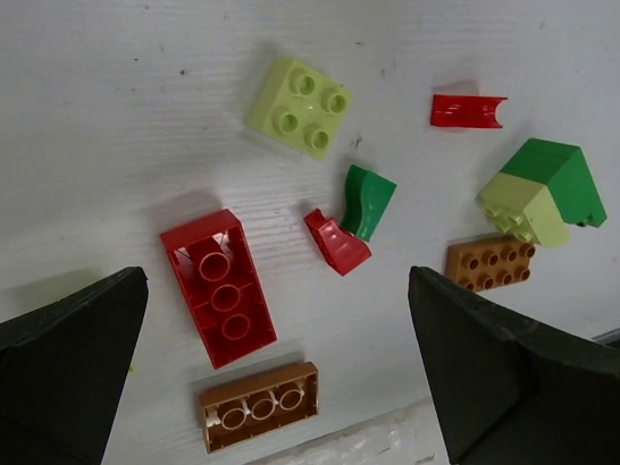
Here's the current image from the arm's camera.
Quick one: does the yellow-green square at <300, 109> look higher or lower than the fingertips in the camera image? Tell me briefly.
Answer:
The yellow-green square at <300, 109> is higher in the camera image.
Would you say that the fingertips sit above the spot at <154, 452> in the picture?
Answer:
Yep.
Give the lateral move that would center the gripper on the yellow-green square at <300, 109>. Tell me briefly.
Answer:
Best guess: 1.0 cm right.
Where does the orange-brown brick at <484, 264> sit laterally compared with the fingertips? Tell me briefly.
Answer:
Should be 12.4 cm right.
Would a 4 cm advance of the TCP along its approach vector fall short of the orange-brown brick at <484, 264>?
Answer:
Yep.
